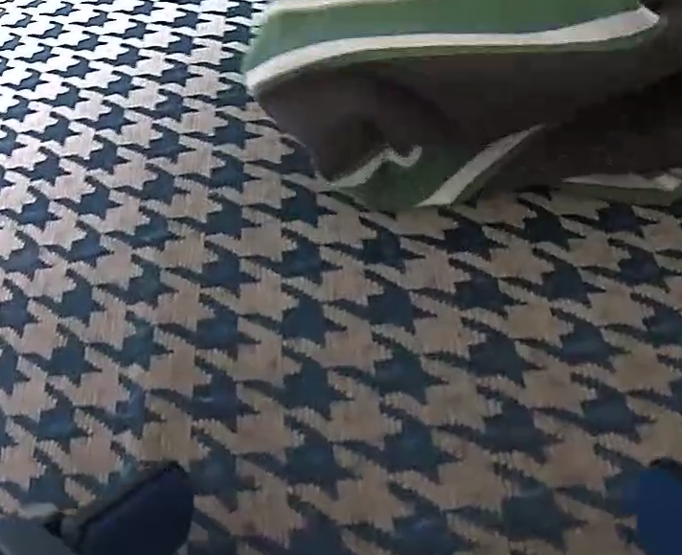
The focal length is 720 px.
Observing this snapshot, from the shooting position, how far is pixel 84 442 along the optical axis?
0.584 ft

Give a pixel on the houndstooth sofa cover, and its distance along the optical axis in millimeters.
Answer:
[216,312], 200 millimeters

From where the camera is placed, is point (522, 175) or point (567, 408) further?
point (522, 175)

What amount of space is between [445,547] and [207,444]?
64 mm

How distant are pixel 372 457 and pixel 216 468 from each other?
0.038m

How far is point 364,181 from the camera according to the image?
200 millimetres

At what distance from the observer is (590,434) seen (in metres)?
0.159

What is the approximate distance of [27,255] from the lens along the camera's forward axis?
9.01 inches

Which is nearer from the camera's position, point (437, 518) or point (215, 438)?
point (437, 518)

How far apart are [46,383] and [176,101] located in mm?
126

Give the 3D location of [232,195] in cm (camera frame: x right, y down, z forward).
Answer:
(-3.6, -2.7, 23.2)

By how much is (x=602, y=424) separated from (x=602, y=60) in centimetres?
8.8

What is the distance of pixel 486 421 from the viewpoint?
0.546 feet

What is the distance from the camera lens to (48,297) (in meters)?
0.215

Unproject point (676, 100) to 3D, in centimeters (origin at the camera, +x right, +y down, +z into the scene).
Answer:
(8.9, -4.9, 17.3)

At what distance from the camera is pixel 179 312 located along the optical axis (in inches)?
7.93

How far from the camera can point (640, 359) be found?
6.74 inches

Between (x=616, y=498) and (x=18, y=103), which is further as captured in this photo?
(x=18, y=103)
